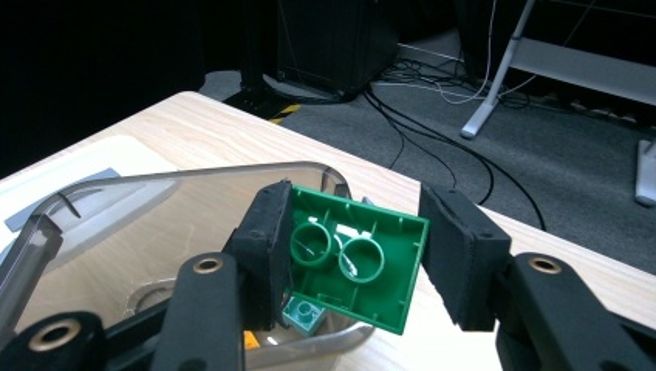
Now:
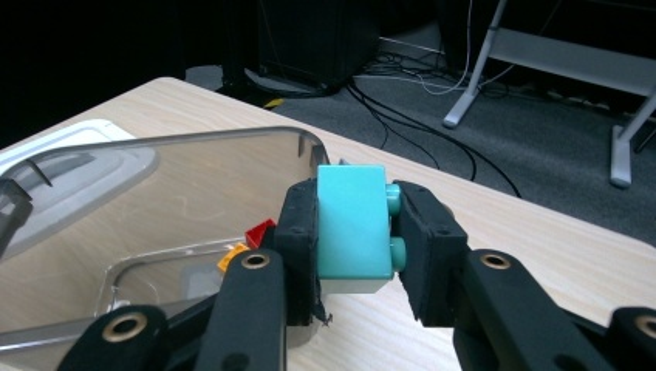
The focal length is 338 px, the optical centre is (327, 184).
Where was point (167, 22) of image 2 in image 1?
[189, 29]
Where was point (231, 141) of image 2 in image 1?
[254, 174]
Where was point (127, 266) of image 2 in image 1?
[149, 291]
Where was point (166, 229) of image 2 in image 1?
[186, 255]
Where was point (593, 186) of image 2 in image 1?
[616, 203]
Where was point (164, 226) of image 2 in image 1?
[185, 252]
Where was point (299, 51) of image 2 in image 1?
[317, 58]
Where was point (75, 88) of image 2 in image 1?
[99, 94]
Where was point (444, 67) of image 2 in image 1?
[464, 75]
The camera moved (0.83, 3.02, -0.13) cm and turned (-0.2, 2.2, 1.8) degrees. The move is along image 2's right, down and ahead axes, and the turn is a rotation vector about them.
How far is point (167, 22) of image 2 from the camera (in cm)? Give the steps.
Same point in image 1: (189, 29)
Lens distortion: small
With the camera's turn undone = (189, 29) rotated by (0.2, -2.2, -1.8) degrees = (168, 30)
Disparity in y = 30 - 22 = 8 px, too small to triangulate
Depth by eye ≈ 132.5 cm
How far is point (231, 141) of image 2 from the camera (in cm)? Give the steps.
Same point in image 1: (254, 174)
Lens distortion: small
With the camera's turn undone = (254, 174) rotated by (0.2, -2.2, -1.8) degrees = (240, 175)
Disparity in y = 175 - 141 = 34 px
Pixels from centre = 175 - 184 = -9 px
Depth = (focal length · move down - pixels from centre · move ahead) / disparity = (338 · 3.02 - (-9) · (-0.13)) / 34 = (1020.76 - 1.17) / 34 = 1019.59 / 34 = 30.0 cm
